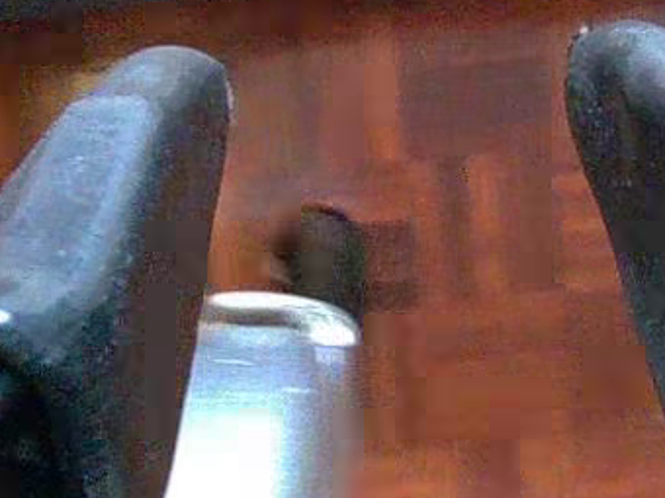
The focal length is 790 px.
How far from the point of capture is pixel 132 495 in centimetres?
6.9

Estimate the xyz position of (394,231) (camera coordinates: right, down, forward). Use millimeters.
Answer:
(54, -16, 688)

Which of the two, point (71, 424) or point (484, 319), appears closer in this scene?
point (71, 424)

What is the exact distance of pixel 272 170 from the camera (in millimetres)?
685

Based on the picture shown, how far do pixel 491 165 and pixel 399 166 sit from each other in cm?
8.1

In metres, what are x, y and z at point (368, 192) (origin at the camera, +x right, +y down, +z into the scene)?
(0.031, -0.050, 0.684)

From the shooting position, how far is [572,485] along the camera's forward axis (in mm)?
712

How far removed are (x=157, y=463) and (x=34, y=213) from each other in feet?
0.085

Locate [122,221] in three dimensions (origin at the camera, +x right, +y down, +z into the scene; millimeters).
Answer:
(-16, -2, 62)

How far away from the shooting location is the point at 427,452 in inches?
28.25

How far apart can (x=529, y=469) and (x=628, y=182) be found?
0.679 metres

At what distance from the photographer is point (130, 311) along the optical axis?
62mm

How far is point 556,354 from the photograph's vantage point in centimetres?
69.2

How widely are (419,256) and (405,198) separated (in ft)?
0.176

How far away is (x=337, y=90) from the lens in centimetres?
66.9

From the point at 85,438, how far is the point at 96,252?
1.4cm

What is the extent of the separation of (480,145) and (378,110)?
9.4 centimetres

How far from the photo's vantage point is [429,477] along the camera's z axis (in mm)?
721

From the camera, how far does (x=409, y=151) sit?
0.675 m
